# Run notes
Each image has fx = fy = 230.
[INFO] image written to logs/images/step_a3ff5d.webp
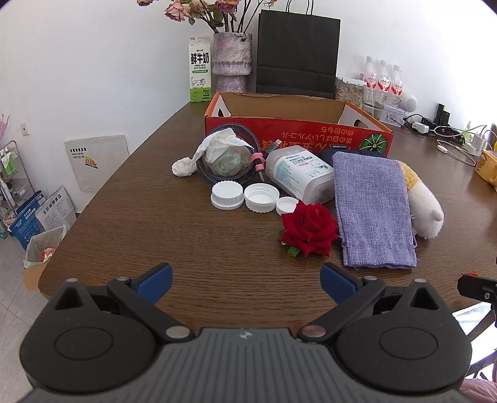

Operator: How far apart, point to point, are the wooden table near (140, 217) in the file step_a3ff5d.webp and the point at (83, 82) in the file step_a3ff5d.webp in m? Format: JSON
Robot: {"estimate_m": 0.970}
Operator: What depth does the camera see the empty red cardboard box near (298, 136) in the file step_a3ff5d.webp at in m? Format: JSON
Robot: {"estimate_m": 0.348}
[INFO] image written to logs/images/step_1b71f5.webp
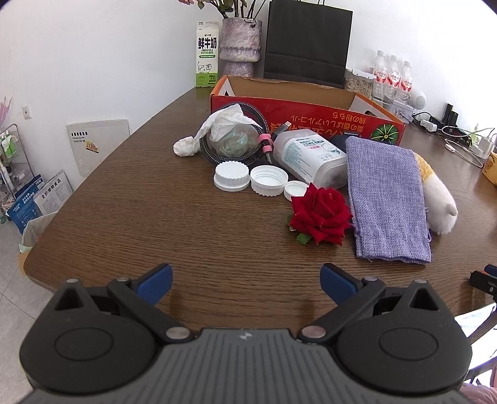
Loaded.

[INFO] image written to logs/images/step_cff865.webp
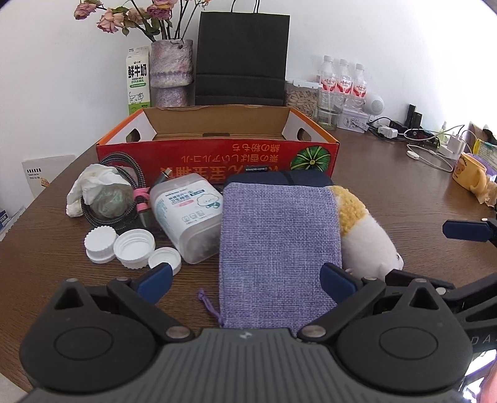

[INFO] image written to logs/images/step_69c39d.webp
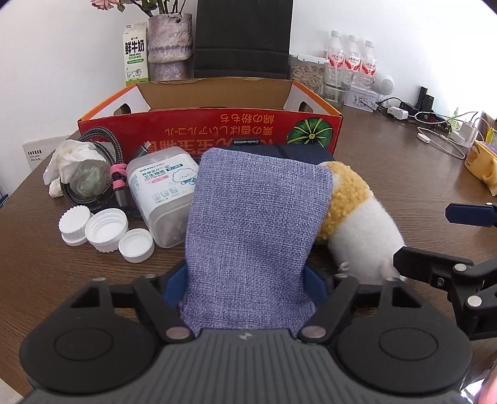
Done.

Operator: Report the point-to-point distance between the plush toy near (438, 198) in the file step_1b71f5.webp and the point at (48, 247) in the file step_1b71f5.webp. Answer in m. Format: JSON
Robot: {"estimate_m": 0.427}
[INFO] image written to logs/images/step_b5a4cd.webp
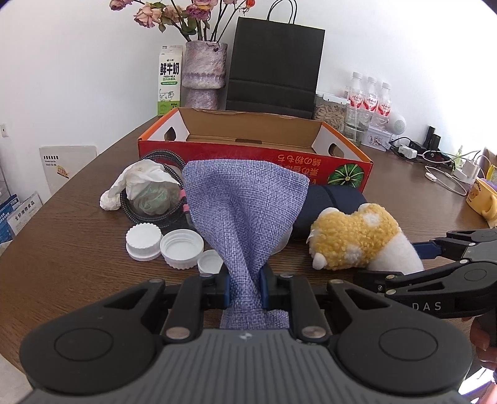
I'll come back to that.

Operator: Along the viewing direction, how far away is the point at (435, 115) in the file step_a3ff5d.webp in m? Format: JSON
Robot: {"estimate_m": 0.720}
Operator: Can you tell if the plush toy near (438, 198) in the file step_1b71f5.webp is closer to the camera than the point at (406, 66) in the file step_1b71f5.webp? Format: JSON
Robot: {"estimate": true}
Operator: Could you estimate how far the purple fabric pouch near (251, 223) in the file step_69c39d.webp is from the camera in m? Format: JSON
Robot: {"estimate_m": 0.149}
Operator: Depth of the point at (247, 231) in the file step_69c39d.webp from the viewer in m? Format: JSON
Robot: {"estimate_m": 0.148}
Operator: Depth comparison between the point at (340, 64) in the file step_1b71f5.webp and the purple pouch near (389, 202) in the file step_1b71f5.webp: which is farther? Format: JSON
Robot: {"estimate": "point at (340, 64) in the file step_1b71f5.webp"}
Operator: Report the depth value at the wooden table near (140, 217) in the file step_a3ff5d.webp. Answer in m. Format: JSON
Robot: {"estimate_m": 0.258}
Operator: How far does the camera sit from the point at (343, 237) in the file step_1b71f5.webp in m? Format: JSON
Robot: {"estimate_m": 0.190}
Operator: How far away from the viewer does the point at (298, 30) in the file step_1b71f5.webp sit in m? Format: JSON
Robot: {"estimate_m": 0.536}
